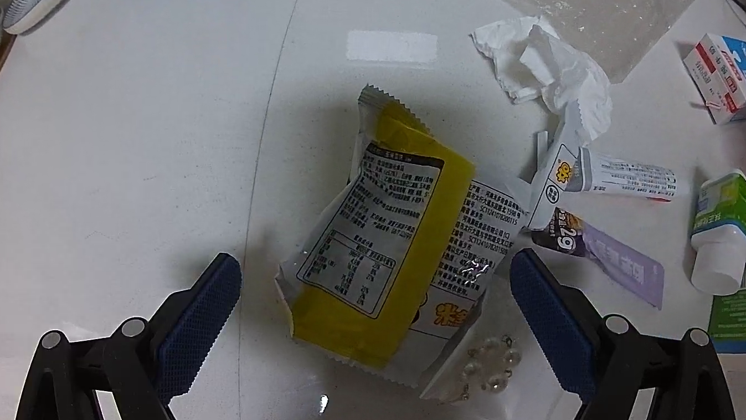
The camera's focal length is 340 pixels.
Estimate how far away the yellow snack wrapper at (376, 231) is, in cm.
13.2
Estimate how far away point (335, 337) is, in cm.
11.9
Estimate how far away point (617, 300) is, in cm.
13.1
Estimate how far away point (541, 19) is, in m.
0.186
